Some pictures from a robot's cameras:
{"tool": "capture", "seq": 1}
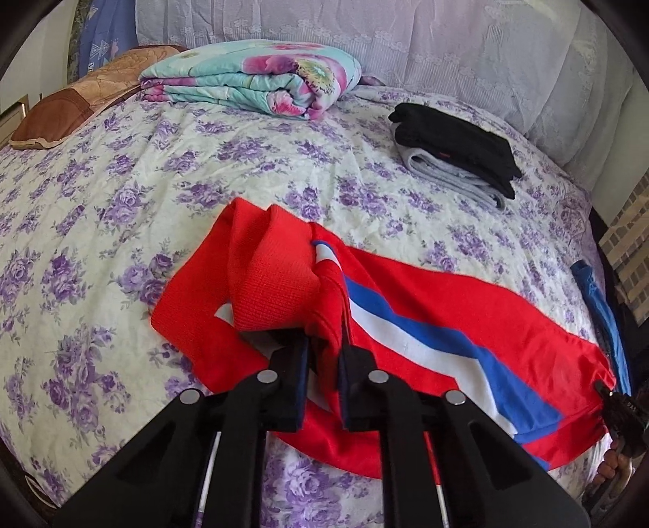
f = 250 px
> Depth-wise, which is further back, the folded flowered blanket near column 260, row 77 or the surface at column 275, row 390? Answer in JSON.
{"value": "folded flowered blanket near column 260, row 77"}
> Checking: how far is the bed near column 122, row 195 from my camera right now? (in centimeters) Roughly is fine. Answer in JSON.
{"value_cm": 18}
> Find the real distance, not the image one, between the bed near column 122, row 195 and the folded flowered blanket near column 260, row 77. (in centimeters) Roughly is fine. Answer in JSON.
{"value_cm": 31}
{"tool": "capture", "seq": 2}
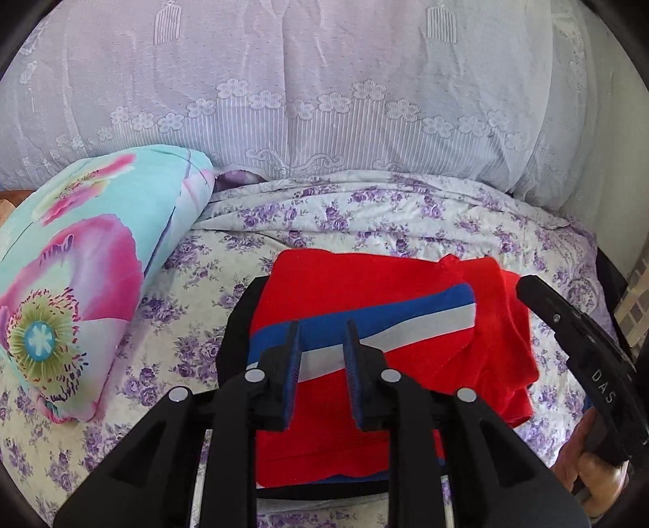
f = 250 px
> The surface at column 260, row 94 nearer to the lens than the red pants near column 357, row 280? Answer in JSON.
{"value": false}
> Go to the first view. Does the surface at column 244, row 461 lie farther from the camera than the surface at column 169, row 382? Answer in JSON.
{"value": false}
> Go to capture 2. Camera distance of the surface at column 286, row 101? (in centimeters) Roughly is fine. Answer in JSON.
{"value_cm": 33}
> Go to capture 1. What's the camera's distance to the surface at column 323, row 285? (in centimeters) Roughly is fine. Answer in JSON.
{"value_cm": 12}
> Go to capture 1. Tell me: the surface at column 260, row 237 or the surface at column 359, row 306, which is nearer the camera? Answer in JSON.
{"value": "surface at column 260, row 237"}
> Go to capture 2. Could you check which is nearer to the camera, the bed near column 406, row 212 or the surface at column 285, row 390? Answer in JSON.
{"value": "surface at column 285, row 390"}
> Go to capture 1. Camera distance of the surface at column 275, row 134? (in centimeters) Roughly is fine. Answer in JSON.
{"value_cm": 30}
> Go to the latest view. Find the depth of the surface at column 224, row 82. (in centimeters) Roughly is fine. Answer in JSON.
{"value_cm": 29}
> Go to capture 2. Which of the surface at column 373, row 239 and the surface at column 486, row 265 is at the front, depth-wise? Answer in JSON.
{"value": "surface at column 486, row 265"}
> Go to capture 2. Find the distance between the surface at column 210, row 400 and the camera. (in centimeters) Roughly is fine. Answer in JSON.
{"value_cm": 7}
